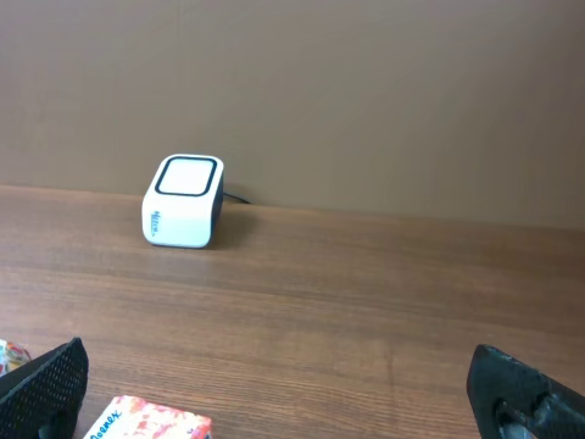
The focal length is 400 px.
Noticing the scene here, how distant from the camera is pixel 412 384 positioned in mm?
331

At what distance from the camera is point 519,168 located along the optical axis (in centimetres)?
58.1

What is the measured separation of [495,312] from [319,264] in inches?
7.79

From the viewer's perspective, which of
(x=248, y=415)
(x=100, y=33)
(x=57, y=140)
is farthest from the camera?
(x=57, y=140)

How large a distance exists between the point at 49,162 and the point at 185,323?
0.439m

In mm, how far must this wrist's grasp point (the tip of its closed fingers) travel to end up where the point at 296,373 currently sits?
256

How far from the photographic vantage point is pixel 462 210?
0.616 metres

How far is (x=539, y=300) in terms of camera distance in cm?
45.2

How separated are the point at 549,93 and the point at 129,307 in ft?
1.915

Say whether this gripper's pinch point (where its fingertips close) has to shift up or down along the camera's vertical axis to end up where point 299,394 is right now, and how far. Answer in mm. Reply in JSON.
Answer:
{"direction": "down", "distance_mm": 104}

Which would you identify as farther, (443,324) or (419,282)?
(419,282)

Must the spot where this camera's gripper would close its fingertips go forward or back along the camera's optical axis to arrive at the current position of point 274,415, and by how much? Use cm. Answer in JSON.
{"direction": "forward", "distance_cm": 20.1}

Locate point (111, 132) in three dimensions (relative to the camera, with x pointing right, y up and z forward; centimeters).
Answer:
(-28.3, 13.6, 60.4)

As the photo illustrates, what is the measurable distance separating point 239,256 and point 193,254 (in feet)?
0.192

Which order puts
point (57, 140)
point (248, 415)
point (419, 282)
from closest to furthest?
point (248, 415), point (419, 282), point (57, 140)

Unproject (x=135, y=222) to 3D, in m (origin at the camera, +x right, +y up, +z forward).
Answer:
(-0.225, -0.004, 0.559)

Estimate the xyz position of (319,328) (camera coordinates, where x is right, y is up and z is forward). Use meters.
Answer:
(0.026, -0.106, 0.385)

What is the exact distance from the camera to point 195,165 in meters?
0.544

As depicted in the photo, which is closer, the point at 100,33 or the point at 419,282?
the point at 419,282

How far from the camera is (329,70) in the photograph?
541 millimetres

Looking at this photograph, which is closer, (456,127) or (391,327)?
(391,327)

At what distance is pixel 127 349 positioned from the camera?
0.342 m

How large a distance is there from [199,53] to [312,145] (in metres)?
0.206

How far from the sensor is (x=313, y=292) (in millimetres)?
438

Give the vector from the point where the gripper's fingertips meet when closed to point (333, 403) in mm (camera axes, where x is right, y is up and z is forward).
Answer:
(35, -108, 214)

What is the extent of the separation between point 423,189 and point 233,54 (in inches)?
13.39

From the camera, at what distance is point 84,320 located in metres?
0.372
